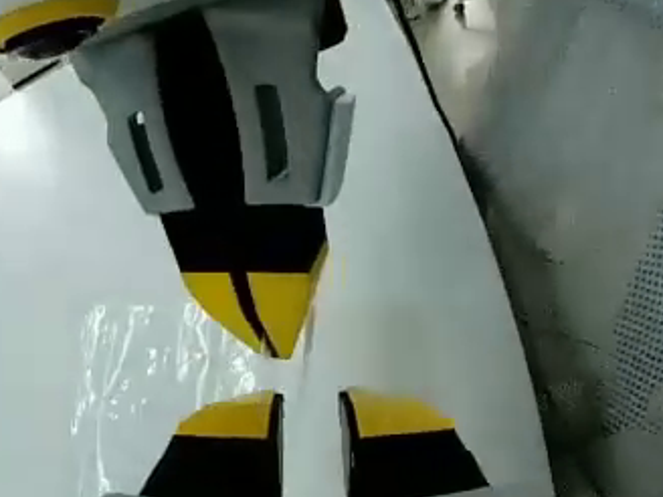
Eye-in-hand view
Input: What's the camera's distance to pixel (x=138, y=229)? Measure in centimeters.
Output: 33.6
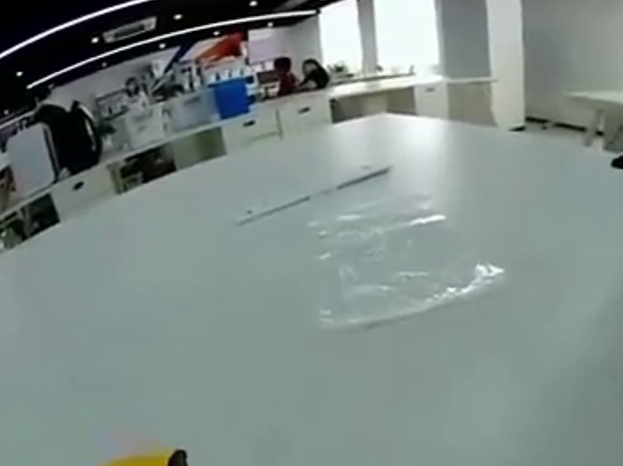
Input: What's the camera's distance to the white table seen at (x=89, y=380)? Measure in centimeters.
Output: 30.2
